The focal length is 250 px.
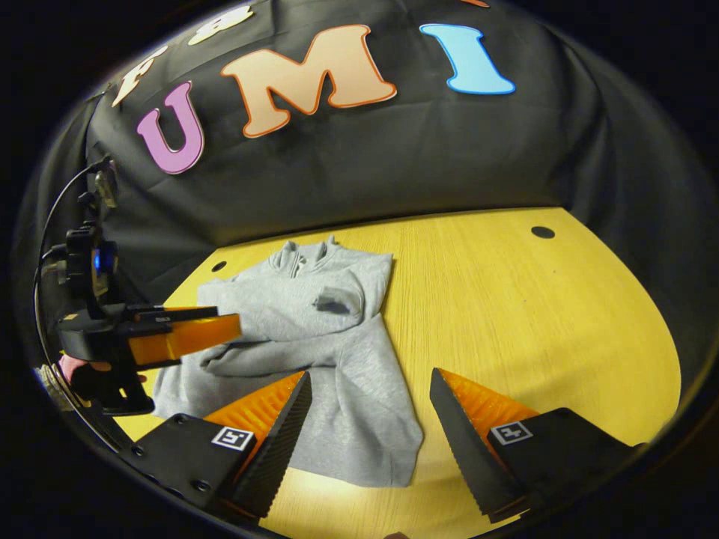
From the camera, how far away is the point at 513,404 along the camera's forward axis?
0.266 ft

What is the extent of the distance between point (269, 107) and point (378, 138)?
281mm

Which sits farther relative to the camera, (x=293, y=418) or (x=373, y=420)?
(x=373, y=420)

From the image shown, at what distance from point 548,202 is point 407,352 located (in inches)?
23.12

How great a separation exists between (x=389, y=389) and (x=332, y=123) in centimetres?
58.1

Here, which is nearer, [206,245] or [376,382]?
[376,382]

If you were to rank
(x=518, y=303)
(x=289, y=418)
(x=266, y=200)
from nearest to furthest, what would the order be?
(x=289, y=418)
(x=518, y=303)
(x=266, y=200)

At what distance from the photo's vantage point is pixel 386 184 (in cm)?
52.6

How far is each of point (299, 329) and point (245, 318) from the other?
0.294 feet

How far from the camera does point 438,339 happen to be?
265 mm

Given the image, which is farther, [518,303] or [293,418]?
[518,303]

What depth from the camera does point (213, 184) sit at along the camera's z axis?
0.543m

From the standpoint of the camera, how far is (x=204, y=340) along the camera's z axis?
0.610 ft

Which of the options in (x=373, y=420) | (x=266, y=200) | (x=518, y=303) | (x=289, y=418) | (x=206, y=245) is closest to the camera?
(x=289, y=418)

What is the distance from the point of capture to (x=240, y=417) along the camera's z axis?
81 millimetres

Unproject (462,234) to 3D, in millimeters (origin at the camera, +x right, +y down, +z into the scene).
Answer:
(209, -82, 454)

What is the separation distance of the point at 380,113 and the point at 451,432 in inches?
23.62

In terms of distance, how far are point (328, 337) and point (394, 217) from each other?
1.327ft

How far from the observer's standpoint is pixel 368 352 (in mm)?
257

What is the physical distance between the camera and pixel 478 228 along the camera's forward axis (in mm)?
458

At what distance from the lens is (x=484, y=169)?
1.509 ft

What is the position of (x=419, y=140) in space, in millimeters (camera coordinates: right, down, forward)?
(131, -331, 455)

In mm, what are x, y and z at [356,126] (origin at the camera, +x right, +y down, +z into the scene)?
(-12, -370, 456)
